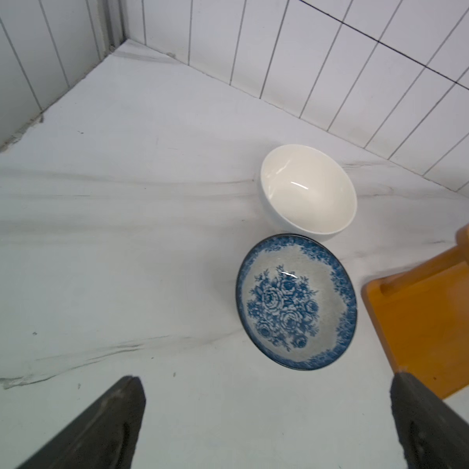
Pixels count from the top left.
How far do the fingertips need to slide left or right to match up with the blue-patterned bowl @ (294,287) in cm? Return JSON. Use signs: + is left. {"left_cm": -3.9}
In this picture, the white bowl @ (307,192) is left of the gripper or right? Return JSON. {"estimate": "right"}
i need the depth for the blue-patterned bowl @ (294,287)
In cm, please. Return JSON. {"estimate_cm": 29.2}
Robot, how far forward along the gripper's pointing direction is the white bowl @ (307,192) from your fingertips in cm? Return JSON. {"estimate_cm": 27.3}
